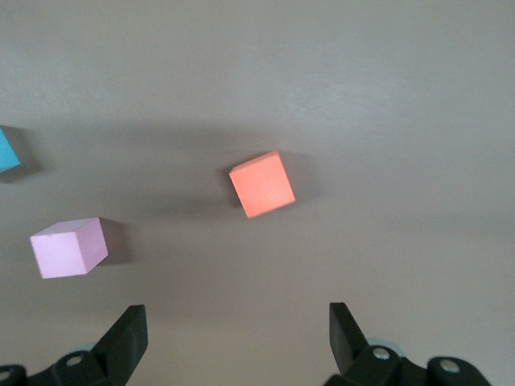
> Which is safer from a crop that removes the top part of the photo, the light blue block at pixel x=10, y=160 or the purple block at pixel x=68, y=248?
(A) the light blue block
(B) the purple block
B
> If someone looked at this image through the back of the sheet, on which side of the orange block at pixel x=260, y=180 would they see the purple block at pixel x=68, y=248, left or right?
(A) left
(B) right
B
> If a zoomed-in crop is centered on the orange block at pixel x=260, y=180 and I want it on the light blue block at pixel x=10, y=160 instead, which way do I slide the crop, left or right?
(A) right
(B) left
B
